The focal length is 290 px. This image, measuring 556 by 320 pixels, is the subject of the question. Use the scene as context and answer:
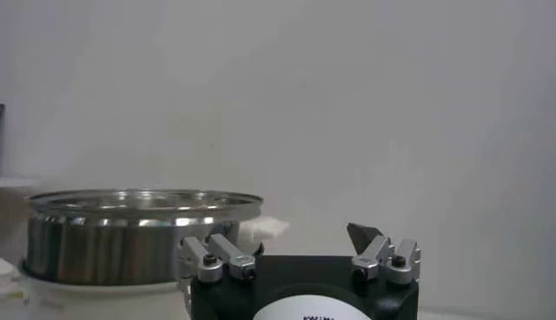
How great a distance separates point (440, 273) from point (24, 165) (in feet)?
3.82

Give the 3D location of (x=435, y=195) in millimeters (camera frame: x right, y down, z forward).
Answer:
(299, 62, 556)

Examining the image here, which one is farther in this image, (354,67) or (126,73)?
(126,73)

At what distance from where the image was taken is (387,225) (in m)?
0.57

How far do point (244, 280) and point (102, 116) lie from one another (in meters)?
0.84

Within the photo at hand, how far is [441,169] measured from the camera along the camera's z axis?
55.4 cm

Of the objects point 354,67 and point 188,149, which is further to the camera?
point 188,149

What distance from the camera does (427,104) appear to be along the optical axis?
562mm

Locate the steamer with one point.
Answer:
[139,239]

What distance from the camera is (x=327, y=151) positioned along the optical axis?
2.014 feet

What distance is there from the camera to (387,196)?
0.58 meters

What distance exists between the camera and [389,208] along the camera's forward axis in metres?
0.57

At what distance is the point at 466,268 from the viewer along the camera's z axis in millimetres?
537

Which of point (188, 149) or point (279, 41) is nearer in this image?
point (279, 41)

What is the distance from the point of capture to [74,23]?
0.85 meters

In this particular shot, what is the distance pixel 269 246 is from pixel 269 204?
95 millimetres

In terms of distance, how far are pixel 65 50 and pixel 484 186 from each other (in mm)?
1140

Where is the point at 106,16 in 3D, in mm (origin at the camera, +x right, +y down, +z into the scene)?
(-498, -416, 812)
